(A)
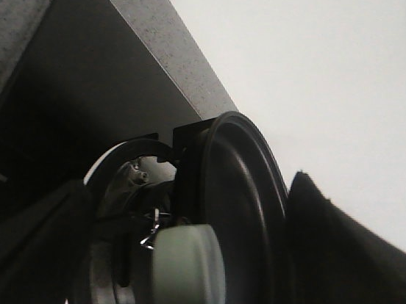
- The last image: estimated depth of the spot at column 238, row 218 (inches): 10.7
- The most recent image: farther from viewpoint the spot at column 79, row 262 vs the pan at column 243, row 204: pan at column 243, row 204
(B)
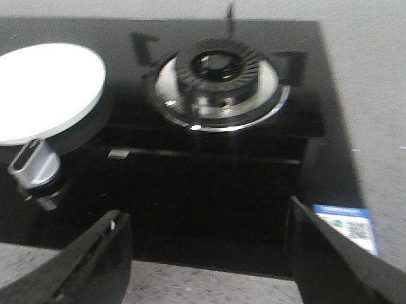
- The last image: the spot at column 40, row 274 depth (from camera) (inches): 2.8
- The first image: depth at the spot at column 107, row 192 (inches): 9.2
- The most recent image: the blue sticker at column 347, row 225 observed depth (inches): 11.2
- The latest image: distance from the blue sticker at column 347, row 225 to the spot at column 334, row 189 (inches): 1.5
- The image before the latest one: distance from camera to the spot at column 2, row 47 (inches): 7.8
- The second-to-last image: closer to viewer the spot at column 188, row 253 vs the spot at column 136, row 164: spot at column 188, row 253
